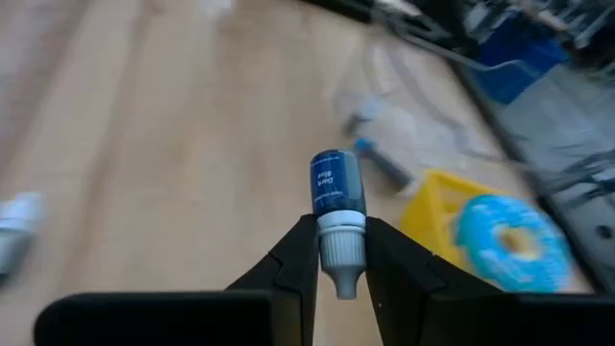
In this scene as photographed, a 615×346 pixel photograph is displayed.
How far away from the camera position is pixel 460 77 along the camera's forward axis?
56.2cm

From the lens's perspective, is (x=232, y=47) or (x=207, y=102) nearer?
(x=207, y=102)

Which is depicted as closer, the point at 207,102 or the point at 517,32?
the point at 207,102

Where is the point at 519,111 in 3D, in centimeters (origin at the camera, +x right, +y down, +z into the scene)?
(205.3, -61.9, 299.6)

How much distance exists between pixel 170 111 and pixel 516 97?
11.374ft

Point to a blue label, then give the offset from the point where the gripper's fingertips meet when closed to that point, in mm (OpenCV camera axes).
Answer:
[335,185], offset (-2, -15, -6)

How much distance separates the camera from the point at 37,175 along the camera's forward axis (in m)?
0.18

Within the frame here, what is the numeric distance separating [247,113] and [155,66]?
0.09 metres

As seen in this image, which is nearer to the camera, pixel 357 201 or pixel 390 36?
pixel 357 201

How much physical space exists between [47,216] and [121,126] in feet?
0.27

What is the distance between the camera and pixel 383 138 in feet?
1.18

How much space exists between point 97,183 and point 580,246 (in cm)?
50.1

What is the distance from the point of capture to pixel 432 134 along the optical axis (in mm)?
413

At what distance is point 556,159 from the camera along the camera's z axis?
2.68 meters

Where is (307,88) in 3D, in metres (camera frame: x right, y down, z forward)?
(-0.003, -0.098, 0.353)

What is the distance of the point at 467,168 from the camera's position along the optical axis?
398mm

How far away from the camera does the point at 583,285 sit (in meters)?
0.34

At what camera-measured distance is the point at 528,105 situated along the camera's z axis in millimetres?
3204
